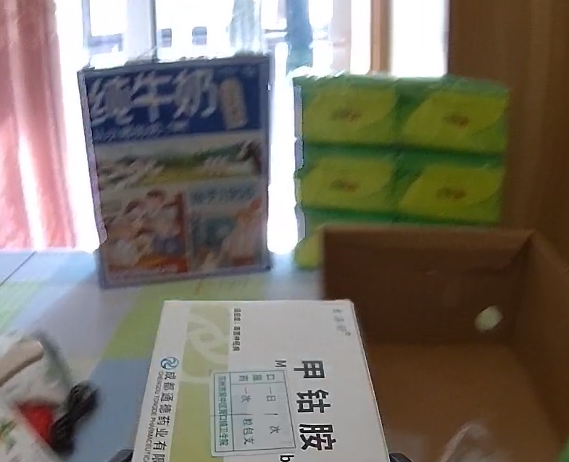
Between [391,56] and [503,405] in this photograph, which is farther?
[391,56]

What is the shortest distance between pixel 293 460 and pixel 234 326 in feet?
0.176

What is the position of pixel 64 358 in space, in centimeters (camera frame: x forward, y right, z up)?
(52.5, -23.2, -12.8)

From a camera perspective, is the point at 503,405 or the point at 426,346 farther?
the point at 426,346

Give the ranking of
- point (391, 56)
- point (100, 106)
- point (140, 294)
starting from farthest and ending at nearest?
point (391, 56)
point (140, 294)
point (100, 106)

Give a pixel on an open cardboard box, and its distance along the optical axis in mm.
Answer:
(517,354), 512 mm

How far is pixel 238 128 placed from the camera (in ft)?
2.083

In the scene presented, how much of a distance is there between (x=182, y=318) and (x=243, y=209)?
0.508m

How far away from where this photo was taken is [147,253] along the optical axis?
26.19 inches

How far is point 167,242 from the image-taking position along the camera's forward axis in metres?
0.666

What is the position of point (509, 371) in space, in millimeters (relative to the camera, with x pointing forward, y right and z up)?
(497, 227, -132)

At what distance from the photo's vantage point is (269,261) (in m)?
0.707

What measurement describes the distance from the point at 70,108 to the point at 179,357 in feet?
5.022

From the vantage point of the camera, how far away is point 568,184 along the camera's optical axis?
751 mm

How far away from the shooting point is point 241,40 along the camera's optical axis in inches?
78.26

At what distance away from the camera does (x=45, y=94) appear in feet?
4.885

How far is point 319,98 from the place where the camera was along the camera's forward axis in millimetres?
645

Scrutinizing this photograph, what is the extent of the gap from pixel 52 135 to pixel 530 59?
133.0cm
